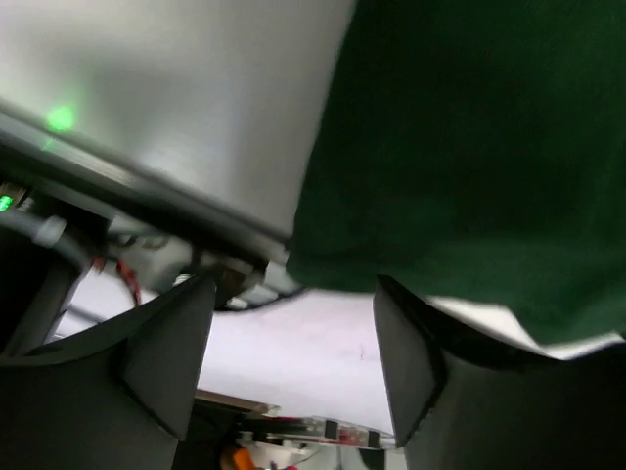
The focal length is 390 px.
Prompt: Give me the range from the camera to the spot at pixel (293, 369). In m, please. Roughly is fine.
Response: 0.37m

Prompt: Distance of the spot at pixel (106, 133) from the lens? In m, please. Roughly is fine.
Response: 0.12m

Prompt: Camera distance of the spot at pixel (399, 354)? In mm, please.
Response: 105mm

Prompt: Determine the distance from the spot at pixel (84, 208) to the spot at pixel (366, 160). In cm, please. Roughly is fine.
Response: 11cm

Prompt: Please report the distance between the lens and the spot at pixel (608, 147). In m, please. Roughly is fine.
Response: 0.09m

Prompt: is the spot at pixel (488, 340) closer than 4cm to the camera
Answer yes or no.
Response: no

